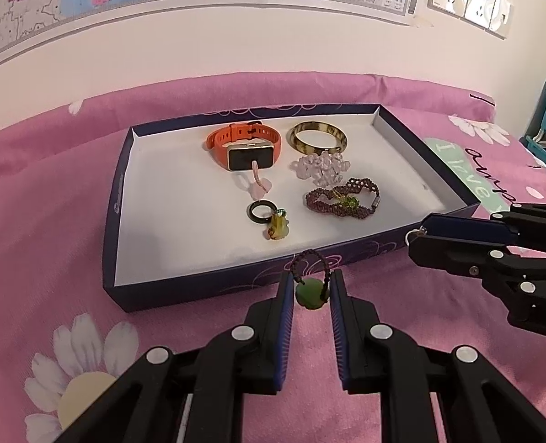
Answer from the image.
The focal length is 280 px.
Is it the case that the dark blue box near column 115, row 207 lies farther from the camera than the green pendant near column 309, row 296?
Yes
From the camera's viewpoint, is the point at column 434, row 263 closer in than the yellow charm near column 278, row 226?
Yes
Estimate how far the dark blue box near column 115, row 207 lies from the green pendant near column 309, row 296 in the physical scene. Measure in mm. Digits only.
155
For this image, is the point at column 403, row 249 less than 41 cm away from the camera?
Yes
